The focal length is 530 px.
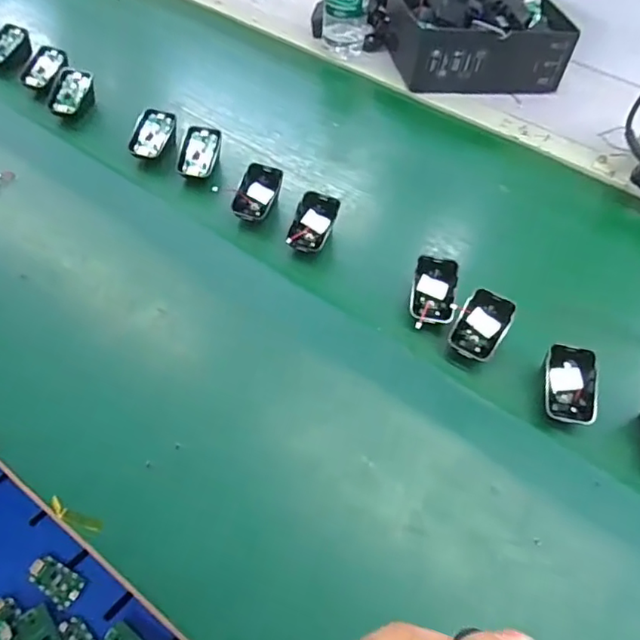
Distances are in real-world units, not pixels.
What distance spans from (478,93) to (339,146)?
261 millimetres

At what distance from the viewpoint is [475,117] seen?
77.1 cm

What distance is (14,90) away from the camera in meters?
0.763

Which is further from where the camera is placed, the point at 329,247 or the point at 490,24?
the point at 490,24

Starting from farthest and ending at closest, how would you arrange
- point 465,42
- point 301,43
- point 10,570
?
point 301,43 → point 465,42 → point 10,570

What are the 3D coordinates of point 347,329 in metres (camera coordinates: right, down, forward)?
(0.028, 0.010, 0.543)

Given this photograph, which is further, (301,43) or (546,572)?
(301,43)

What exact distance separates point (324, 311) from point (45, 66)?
0.548 metres

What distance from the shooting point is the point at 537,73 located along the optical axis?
31.41 inches

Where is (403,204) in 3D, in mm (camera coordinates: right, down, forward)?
(105, -145, 671)

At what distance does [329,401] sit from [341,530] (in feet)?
0.371

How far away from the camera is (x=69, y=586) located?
0.588 meters

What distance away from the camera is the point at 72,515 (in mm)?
419

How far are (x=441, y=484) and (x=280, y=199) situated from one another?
361mm

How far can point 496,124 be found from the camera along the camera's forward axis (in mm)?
759

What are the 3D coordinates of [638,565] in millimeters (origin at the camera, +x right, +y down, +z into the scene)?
(249, 192, 418)

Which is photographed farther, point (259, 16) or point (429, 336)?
point (259, 16)

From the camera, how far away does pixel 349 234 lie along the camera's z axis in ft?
2.046

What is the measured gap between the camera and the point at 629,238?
0.684 meters

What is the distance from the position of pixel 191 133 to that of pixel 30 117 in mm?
258

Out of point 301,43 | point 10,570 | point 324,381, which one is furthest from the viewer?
point 301,43

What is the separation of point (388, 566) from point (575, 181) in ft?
1.861

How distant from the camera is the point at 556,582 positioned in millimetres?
410
